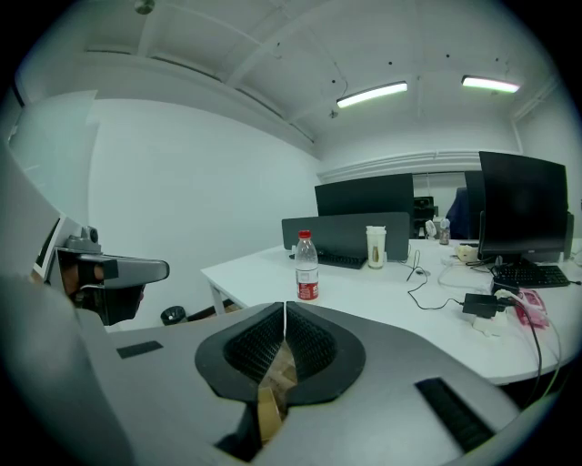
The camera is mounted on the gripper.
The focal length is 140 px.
- distance between the spot at (199, 254) and the spot at (269, 293) (meters): 1.2
- camera range to the spot at (205, 171) (meters): 1.3
- the spot at (269, 293) distance to camera (meters): 0.5
